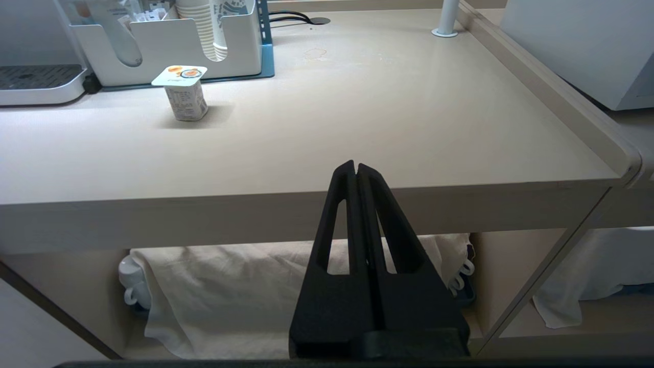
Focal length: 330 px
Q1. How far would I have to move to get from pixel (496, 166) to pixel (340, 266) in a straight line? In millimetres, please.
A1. Approx. 378 mm.

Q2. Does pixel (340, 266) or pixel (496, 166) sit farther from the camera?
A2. Pixel (340, 266).

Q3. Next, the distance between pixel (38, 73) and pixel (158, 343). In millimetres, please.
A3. Approx. 583 mm.

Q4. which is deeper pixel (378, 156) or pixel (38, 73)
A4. Pixel (38, 73).

